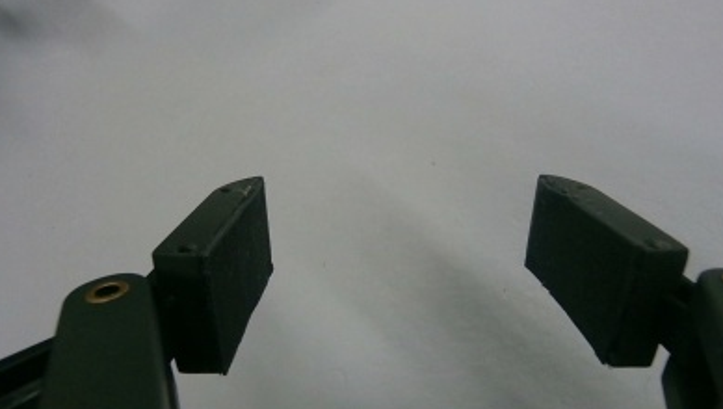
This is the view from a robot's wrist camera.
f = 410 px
For this image, is the spot at <348, 186> less than 7 centimetres away from the camera? Answer: No.
What's the camera's distance to the spot at <214, 367>? (Unit: cm) Roughly is fine. Answer: It's about 8 centimetres away.
What's the depth of the spot at <216, 279> in this frame? (Unit: cm) Roughly is fine. Answer: Close to 7 centimetres.
Which one is farther, camera-wise: the spot at <12, 129> or the spot at <608, 25>? Answer: The spot at <12, 129> is the farther one.
the depth at the spot at <428, 51>? (Unit: cm) Roughly is fine. Answer: The camera is 20 centimetres from the spot at <428, 51>.
How far back from the lens is the spot at <324, 192>? (Unit: cm) Roughly is fine. Answer: 17 centimetres or so.
